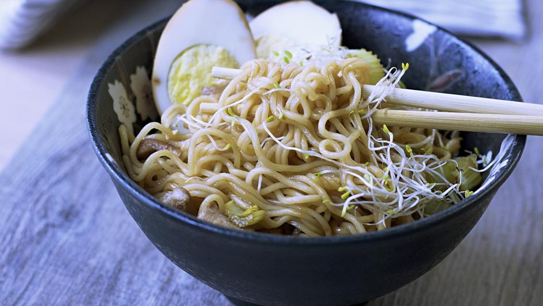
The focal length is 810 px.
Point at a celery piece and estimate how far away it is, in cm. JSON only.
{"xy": [455, 173], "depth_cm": 31.0}
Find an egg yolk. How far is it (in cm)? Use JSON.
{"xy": [196, 71], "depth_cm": 34.5}
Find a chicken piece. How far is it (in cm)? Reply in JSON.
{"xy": [154, 147], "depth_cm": 31.0}
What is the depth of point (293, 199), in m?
0.288
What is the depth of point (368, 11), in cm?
37.0
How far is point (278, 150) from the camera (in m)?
0.292
